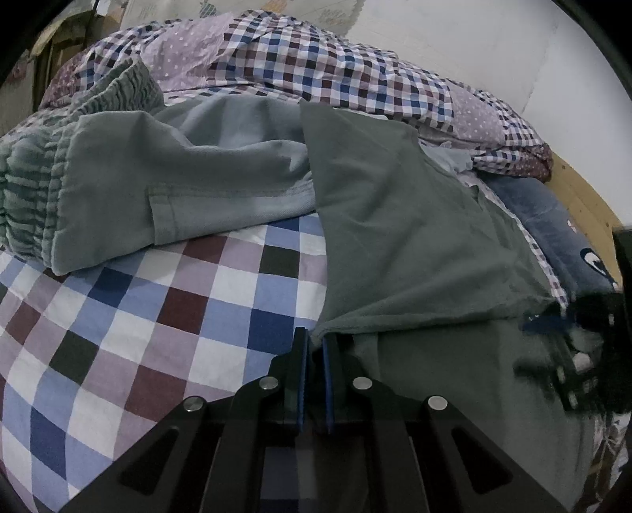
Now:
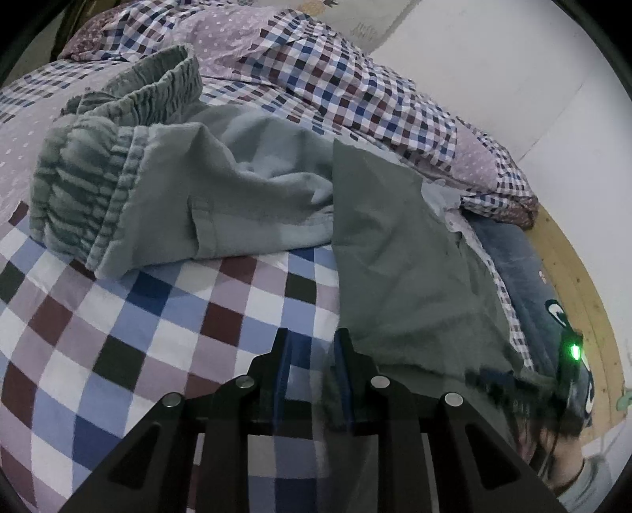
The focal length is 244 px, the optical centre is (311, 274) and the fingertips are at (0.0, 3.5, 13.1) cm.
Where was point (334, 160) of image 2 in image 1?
[302, 119]
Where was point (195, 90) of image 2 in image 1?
[152, 95]
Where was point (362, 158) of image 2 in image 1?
[334, 112]
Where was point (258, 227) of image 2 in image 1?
[227, 204]
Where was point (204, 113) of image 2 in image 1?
[162, 112]
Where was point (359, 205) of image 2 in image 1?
[338, 157]
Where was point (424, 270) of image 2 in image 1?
[436, 221]
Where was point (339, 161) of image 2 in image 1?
[307, 119]
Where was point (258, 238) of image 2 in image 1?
[227, 214]
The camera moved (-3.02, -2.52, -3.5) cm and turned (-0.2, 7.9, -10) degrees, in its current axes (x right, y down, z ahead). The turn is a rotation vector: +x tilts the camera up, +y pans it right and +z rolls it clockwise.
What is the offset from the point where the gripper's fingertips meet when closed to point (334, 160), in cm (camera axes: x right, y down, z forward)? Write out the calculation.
Match in image 1: (302, 119)
Lens distortion: too large to triangulate
Estimated depth ≈ 21.7 cm
Right of the camera ≈ 2.2 cm
Down from the camera ≈ -11.0 cm
From the fingertips = (right, down, depth) - fingertips = (2.2, -11.0, 21.7) - (0.0, 3.5, 13.1) = (2.2, -14.5, 8.6) cm
Between the fingers? no
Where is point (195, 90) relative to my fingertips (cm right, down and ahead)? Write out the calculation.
Match in image 1: (152, 95)
Lens distortion: too large to triangulate
Estimated depth ≈ 16.3 cm
Right of the camera ≈ -11.1 cm
Down from the camera ≈ -17.4 cm
From the fingertips = (right, down, depth) - fingertips = (-11.1, -17.4, 16.3) - (0.0, 3.5, 13.1) = (-11.1, -20.9, 3.2) cm
Between the fingers? no
